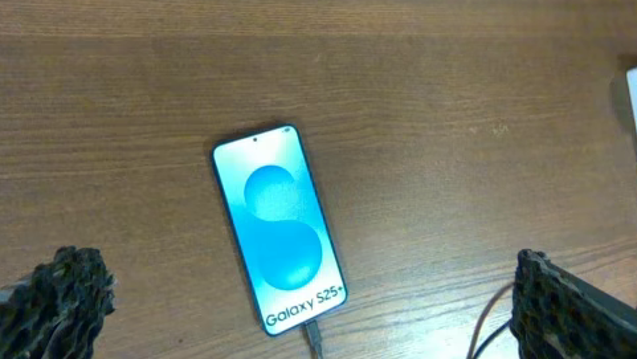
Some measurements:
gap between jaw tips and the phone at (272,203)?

259 millimeters

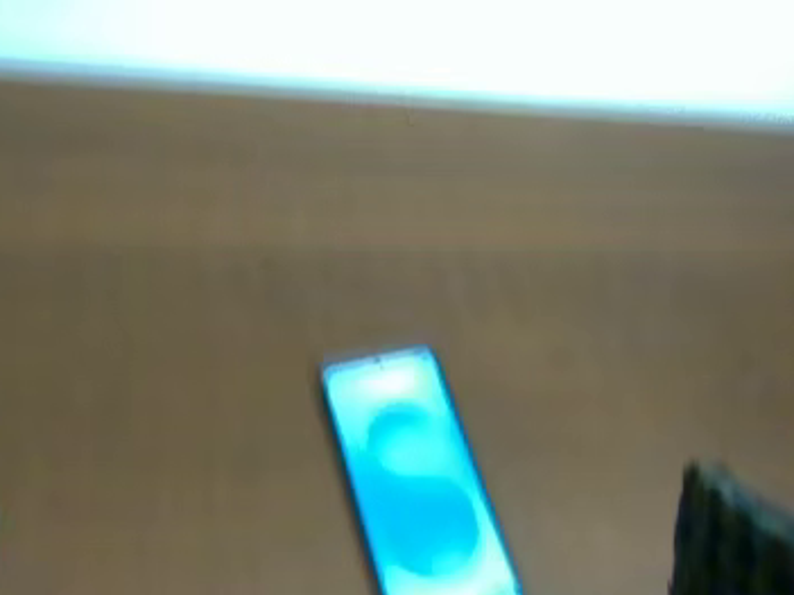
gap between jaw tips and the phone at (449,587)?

332 millimeters

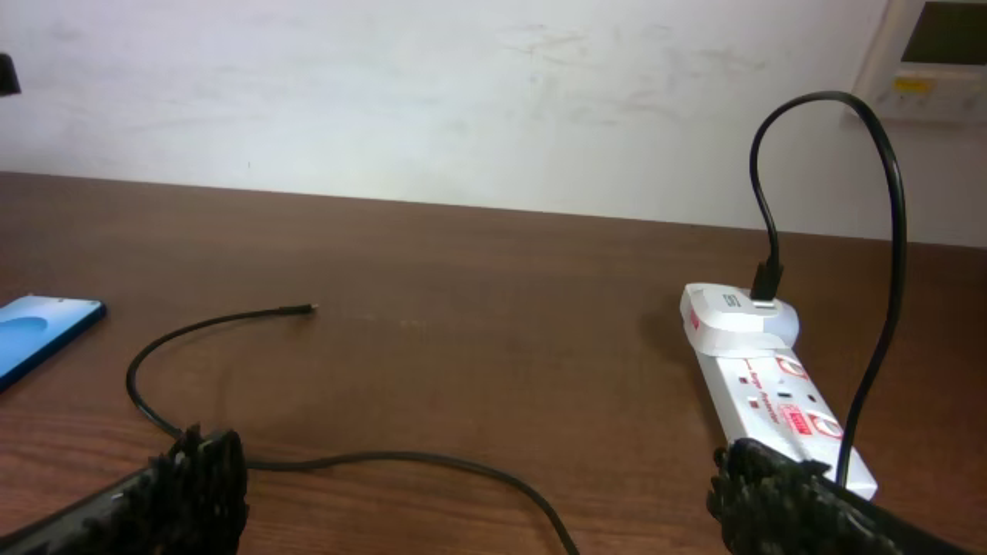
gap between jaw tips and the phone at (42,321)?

442 millimeters

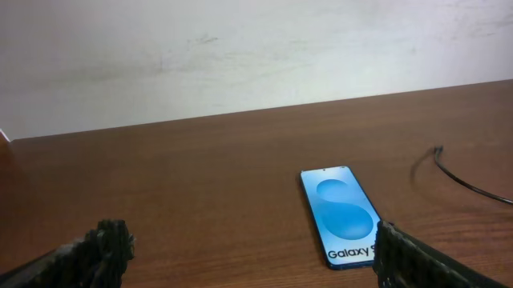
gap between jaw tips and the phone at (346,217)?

247 millimeters

